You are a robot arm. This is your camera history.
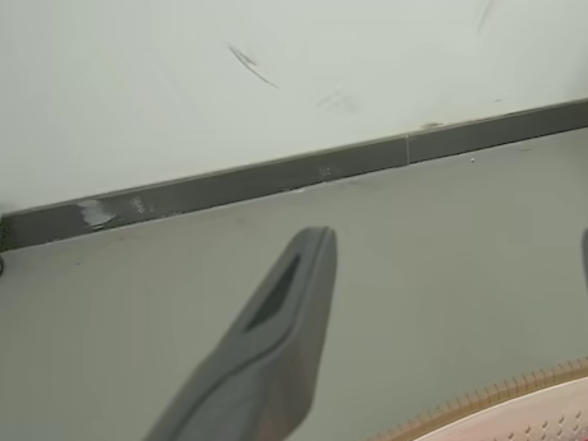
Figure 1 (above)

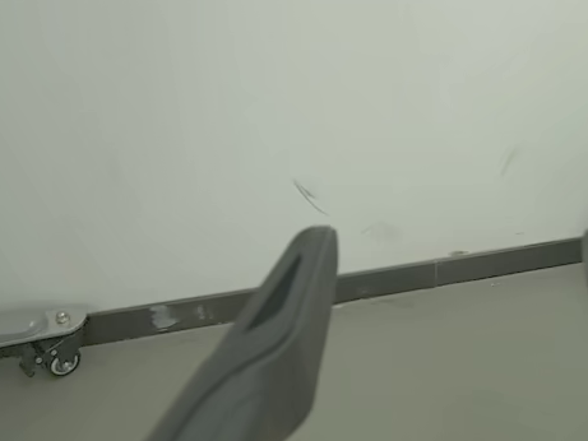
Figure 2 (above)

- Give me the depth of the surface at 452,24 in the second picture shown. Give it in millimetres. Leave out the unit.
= 682
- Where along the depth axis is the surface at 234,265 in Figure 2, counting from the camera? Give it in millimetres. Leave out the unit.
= 849
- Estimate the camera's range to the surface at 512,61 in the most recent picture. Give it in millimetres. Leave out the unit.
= 704
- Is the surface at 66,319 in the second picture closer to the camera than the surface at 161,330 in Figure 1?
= no
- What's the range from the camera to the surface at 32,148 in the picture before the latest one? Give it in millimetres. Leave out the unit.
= 722
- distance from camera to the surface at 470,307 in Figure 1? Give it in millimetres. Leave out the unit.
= 615
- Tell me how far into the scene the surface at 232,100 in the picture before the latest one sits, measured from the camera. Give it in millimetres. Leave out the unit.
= 707
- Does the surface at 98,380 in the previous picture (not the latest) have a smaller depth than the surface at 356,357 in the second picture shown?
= yes
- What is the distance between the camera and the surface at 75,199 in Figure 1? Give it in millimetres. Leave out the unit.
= 770
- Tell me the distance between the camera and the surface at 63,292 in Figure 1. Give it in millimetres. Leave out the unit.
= 729
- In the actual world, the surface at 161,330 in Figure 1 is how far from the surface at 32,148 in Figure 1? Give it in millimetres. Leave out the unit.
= 233
